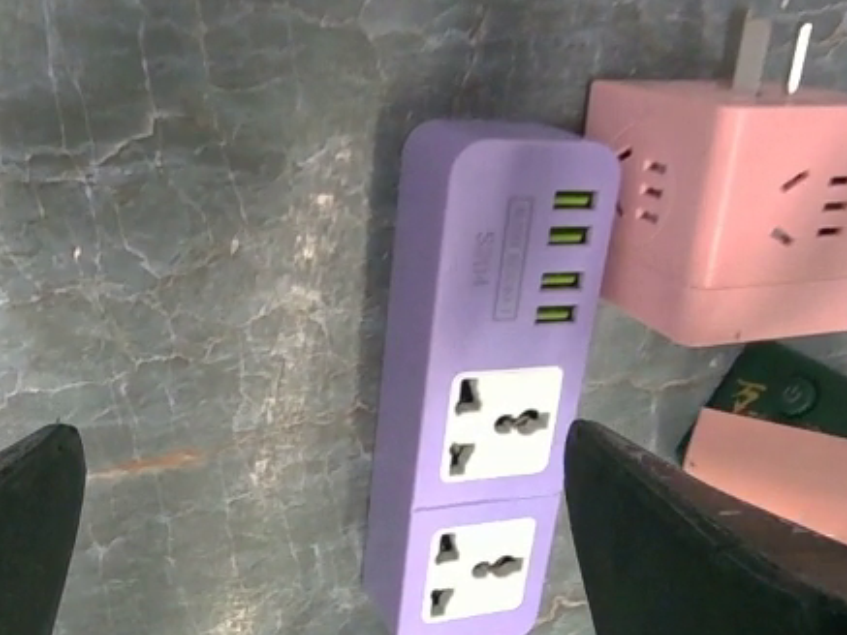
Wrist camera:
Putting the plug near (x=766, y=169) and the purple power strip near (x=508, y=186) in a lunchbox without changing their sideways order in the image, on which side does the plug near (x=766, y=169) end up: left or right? right
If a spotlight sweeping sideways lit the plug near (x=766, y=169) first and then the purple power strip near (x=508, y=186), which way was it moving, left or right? left
